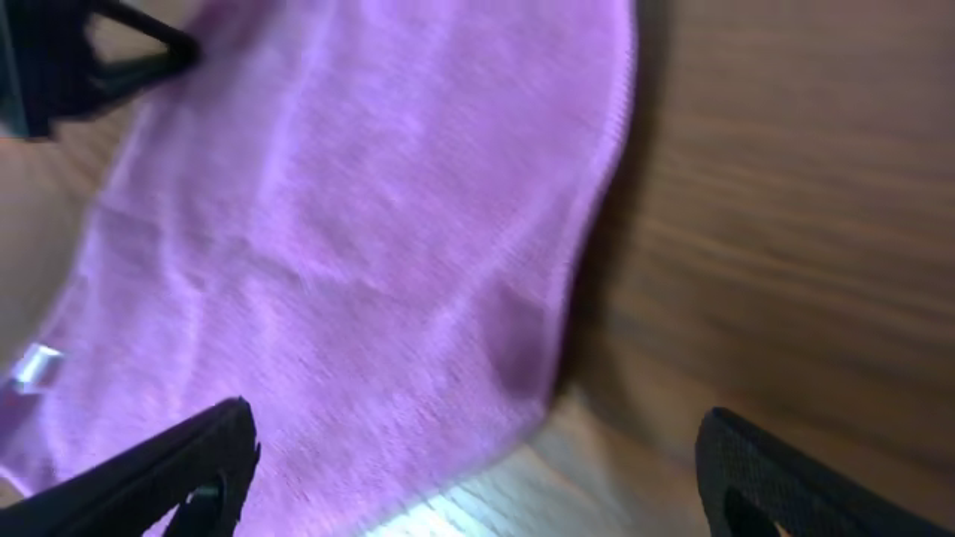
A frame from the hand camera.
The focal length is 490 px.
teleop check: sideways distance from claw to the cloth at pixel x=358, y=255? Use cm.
About 4.8 cm left, I think.
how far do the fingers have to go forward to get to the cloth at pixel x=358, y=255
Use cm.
About 11.1 cm.
